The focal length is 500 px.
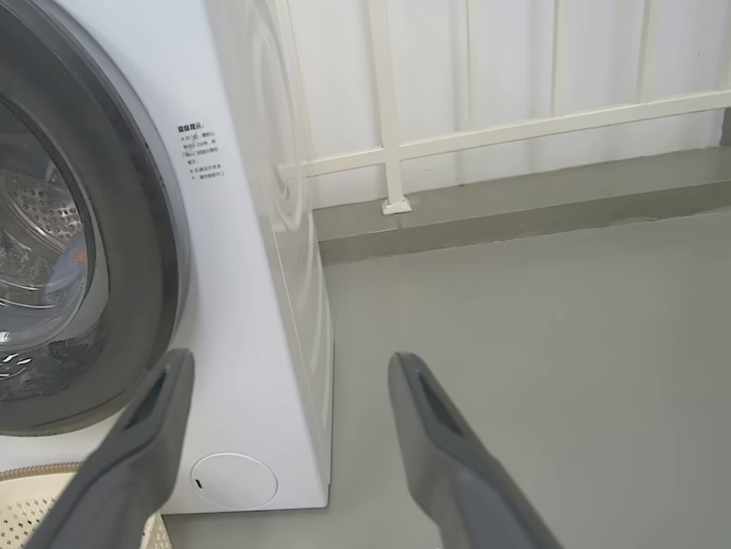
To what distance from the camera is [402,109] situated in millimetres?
1097

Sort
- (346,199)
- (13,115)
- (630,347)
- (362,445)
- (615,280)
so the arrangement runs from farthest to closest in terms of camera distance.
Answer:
(346,199) > (615,280) > (630,347) > (362,445) > (13,115)

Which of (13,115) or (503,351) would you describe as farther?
(503,351)

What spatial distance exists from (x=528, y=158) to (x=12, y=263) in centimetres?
107.8

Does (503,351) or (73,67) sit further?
(503,351)

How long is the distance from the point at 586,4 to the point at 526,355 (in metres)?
0.719

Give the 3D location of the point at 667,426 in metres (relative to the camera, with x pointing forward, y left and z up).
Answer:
(0.664, -0.364, -0.185)

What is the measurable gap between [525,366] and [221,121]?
23.88 inches

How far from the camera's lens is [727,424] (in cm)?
65.7

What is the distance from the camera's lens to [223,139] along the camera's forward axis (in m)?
0.368

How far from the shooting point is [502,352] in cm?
83.0

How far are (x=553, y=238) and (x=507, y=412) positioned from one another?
21.41 inches

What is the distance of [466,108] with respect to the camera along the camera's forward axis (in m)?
1.115

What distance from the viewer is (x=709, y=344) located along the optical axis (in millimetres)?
788

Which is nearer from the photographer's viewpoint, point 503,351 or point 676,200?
point 503,351

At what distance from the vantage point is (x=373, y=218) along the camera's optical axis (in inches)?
44.28

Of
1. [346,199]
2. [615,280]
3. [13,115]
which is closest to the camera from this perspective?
[13,115]

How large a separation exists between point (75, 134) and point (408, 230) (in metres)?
0.819

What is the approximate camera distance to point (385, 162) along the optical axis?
1080 millimetres

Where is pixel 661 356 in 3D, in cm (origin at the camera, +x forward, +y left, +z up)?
(77.9, -41.6, -11.8)

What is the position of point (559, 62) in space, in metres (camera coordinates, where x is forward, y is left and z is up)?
(1.082, -0.385, 0.429)

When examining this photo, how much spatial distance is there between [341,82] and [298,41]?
120 millimetres

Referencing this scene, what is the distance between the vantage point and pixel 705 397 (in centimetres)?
69.8
